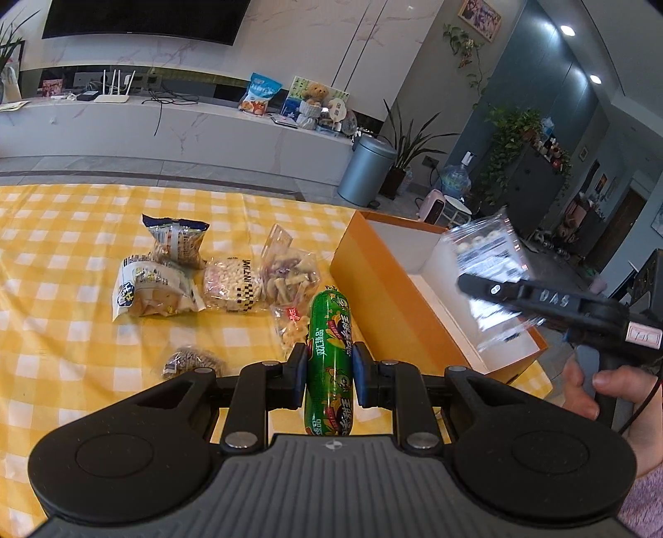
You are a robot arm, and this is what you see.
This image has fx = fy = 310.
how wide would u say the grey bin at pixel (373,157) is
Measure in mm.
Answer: About 233 mm
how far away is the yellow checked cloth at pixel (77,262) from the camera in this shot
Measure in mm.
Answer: About 302 mm
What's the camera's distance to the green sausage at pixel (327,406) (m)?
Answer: About 0.115 m
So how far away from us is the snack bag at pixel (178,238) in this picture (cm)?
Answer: About 32.1 cm
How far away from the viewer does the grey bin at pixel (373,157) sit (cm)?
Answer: About 168.2 cm
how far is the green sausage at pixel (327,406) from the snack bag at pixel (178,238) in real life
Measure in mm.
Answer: About 287 mm
